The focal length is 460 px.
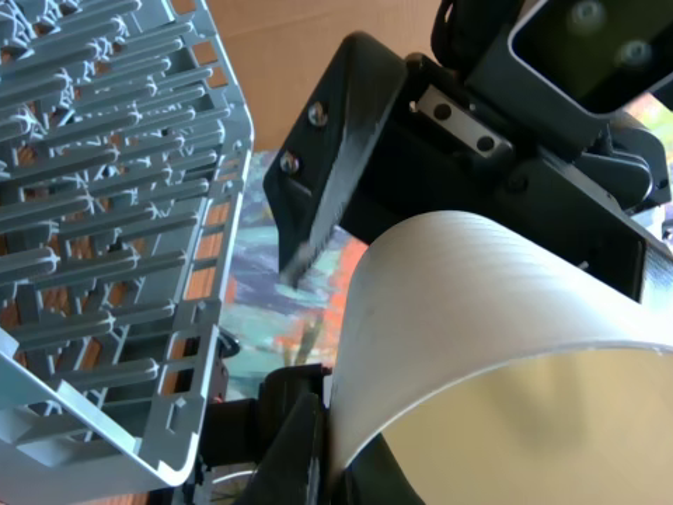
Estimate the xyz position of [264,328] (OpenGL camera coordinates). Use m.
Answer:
(-0.186, -0.196, -1.167)

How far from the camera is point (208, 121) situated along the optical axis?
60.2 cm

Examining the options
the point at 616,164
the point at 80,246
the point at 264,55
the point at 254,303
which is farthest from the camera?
the point at 254,303

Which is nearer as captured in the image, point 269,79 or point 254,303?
point 269,79

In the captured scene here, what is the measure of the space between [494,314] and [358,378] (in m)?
0.025

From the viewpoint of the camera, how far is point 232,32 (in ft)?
2.276

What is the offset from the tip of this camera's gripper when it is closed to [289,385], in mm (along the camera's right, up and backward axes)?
(-43, -91, -335)

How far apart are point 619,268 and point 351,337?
4.55 inches

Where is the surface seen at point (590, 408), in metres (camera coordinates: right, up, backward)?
(0.062, -0.038, -0.110)

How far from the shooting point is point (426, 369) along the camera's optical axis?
67 mm

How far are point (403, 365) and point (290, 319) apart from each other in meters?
1.103

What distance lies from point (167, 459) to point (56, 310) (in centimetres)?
14.3

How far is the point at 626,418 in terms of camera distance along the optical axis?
0.337ft

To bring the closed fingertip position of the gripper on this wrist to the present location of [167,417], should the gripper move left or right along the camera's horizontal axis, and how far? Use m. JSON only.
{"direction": "left", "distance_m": 0.118}

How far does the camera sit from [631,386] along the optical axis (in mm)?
101

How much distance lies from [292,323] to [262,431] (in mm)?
755

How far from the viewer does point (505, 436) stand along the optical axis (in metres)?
0.121

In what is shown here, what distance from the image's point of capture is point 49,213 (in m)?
0.277

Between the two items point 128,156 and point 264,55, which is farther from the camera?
point 264,55

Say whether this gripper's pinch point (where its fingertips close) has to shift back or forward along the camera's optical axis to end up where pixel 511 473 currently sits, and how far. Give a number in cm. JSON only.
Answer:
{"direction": "forward", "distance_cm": 2.1}

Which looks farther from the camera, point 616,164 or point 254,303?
point 254,303

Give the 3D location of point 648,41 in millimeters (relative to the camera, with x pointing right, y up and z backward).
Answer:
(86, 59, -126)

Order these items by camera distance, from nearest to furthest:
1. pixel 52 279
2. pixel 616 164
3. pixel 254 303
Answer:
pixel 616 164 < pixel 52 279 < pixel 254 303

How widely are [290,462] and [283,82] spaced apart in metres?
0.757

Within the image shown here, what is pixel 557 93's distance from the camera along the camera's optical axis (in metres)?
0.150

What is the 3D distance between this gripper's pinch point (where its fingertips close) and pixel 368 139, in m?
0.072

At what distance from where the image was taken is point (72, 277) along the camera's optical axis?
1.004ft
